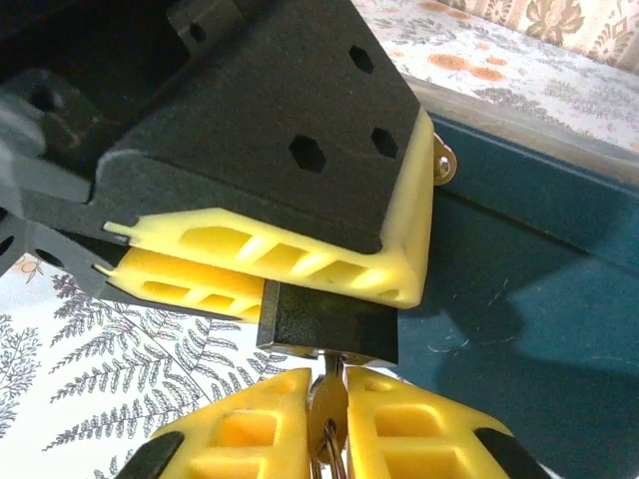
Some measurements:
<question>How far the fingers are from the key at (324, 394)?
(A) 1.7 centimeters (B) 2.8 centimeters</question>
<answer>A</answer>
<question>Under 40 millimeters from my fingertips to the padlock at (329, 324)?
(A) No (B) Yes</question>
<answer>B</answer>
